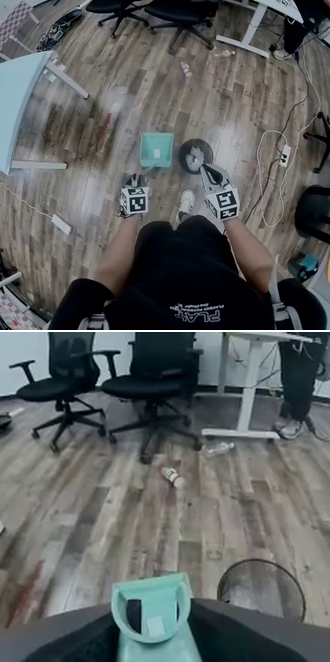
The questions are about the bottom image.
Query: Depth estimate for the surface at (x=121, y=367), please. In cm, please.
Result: Approximately 234.0 centimeters
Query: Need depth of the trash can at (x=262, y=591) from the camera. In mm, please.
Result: Approximately 741 millimeters
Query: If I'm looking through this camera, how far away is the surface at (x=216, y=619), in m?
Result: Approximately 0.082 meters
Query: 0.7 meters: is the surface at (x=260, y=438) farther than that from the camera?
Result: Yes
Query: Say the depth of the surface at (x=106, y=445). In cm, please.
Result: Approximately 155.3 centimeters
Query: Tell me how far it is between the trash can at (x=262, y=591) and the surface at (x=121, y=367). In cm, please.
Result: Approximately 258.2 centimeters
